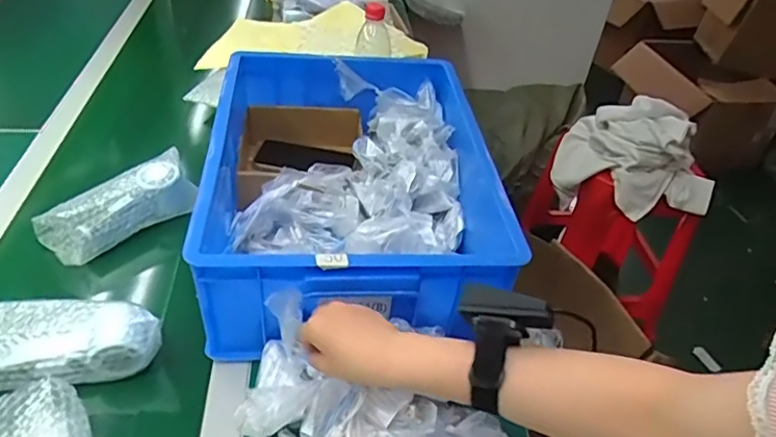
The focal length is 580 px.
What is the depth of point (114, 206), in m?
0.759
